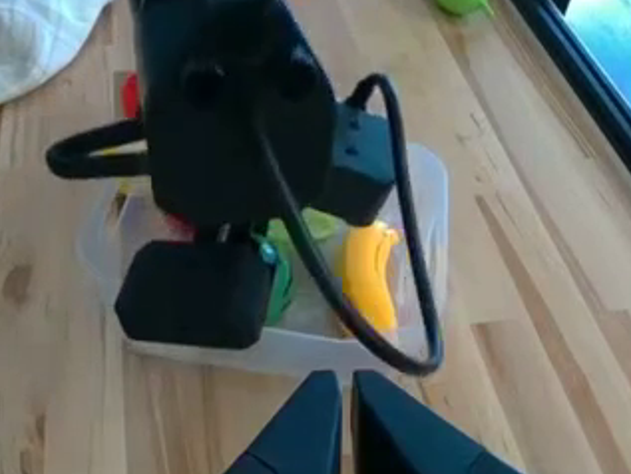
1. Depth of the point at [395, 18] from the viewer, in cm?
Roughly 67.4 centimeters
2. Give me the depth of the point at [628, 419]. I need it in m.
Roughly 0.401 meters
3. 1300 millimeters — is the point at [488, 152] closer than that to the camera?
Yep
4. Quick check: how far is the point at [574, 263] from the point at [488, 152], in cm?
Roughly 12.3 centimeters
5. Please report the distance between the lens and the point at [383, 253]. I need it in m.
Roughly 0.426 meters
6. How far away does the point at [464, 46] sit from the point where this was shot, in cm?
Roughly 65.1 centimeters
